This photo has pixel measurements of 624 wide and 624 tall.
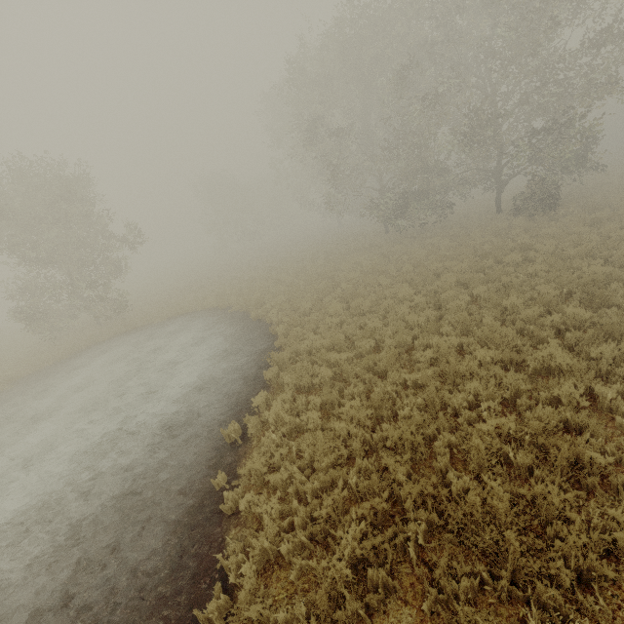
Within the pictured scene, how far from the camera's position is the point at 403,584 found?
396cm

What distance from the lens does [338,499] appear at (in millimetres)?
4816

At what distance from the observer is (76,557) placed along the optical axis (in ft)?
18.6

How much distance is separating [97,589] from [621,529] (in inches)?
291

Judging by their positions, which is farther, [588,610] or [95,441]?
[95,441]

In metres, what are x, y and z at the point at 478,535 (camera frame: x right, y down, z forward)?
(2.19, 2.95, 4.12)

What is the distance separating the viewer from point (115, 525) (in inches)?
241

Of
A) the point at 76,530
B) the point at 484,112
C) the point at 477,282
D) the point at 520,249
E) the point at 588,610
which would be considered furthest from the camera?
the point at 484,112

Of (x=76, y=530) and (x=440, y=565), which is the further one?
(x=76, y=530)

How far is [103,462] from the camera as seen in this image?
817 centimetres

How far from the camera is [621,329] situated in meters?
6.68

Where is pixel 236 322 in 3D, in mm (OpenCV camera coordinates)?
(-4000, 542, 16516)

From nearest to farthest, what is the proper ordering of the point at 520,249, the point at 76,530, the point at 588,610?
the point at 588,610
the point at 76,530
the point at 520,249

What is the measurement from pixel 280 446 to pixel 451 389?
12.9ft

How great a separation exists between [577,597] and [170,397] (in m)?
10.6

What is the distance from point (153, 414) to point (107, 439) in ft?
4.32

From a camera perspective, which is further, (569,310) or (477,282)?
(477,282)

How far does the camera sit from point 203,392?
10.3 m

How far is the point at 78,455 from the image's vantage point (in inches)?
347

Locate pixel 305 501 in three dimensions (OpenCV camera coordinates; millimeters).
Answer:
(-110, 3303, 5434)

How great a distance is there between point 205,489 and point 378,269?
13.7 metres

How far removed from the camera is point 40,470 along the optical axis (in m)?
8.65

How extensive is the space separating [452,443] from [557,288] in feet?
24.2
